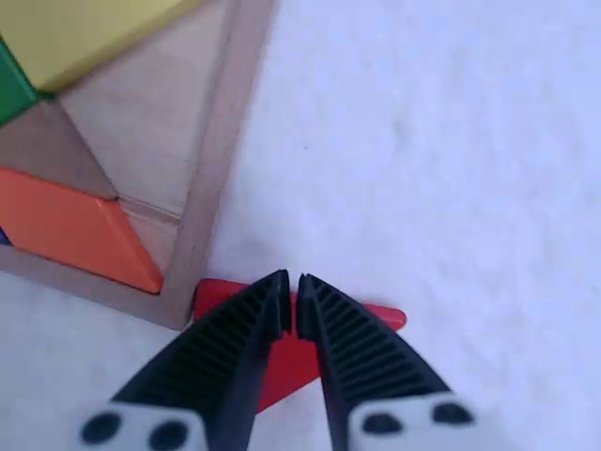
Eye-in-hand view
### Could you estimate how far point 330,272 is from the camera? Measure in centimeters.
14.1 centimetres

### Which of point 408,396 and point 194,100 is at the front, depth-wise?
Point 408,396

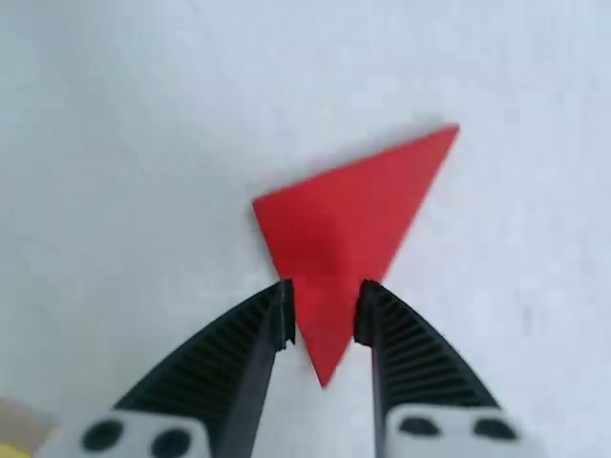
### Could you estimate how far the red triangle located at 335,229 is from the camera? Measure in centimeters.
14.0 centimetres

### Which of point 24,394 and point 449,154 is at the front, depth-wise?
Point 449,154

